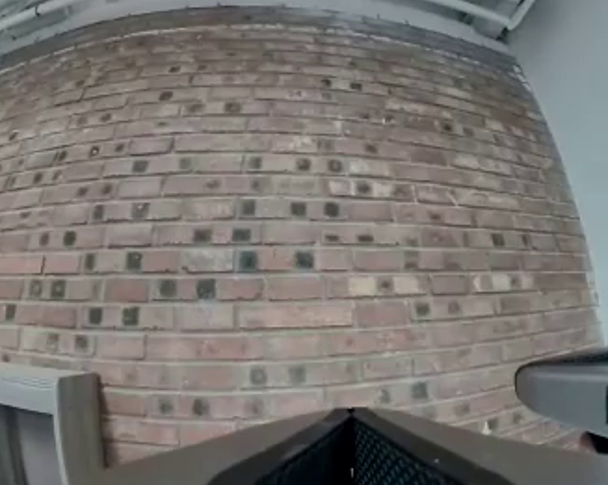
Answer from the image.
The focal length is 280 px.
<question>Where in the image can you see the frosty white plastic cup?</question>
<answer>I don't see the frosty white plastic cup anywhere in the frame.</answer>
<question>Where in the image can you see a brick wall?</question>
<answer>(x=222, y=179)</answer>
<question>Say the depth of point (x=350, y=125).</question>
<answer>Looks like 731mm.</answer>
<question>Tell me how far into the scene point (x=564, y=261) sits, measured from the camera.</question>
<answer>639mm, roughly.</answer>
